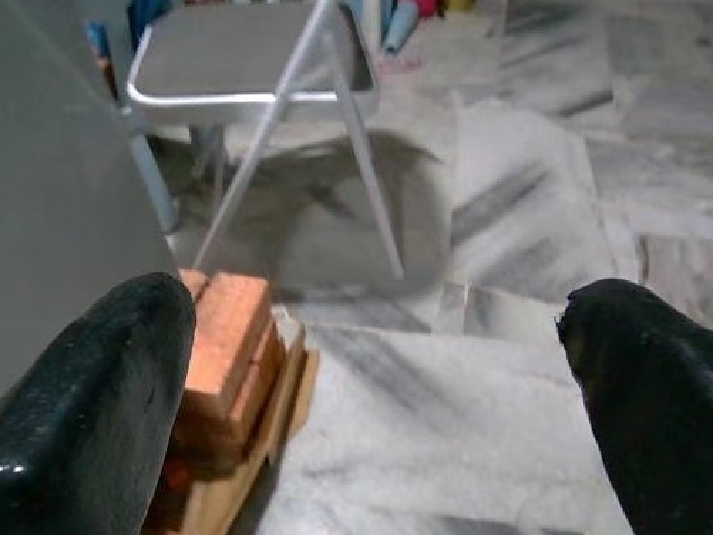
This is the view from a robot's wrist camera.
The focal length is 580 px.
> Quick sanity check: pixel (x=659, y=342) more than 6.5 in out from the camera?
no
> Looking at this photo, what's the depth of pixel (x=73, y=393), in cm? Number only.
6.2
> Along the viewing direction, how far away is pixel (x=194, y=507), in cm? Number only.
78.1
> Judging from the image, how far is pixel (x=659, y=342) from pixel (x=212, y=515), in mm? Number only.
799
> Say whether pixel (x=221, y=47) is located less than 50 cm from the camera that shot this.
no
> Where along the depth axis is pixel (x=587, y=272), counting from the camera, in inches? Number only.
43.3
